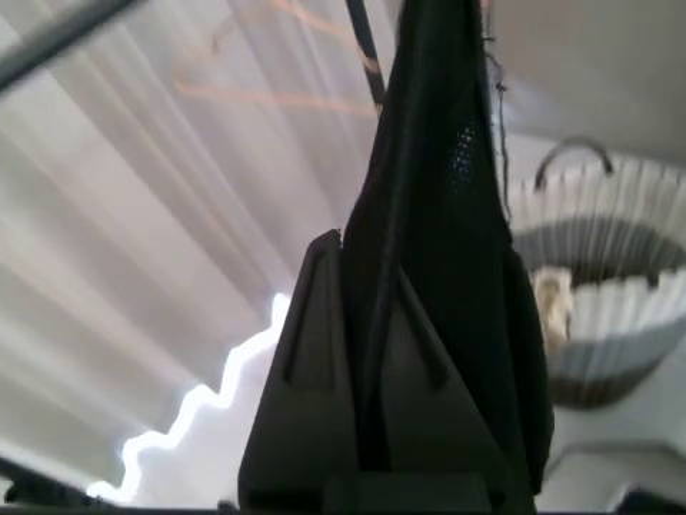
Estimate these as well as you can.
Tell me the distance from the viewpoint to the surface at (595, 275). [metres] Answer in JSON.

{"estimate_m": 1.172}

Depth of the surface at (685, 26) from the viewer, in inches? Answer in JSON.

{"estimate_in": 49.9}

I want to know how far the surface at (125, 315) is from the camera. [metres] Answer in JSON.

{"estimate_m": 1.148}

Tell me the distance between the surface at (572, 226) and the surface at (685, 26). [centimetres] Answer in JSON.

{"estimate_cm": 66.1}

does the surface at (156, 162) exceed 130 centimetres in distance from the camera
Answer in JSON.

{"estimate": false}

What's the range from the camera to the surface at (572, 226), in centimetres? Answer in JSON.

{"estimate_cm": 109.1}

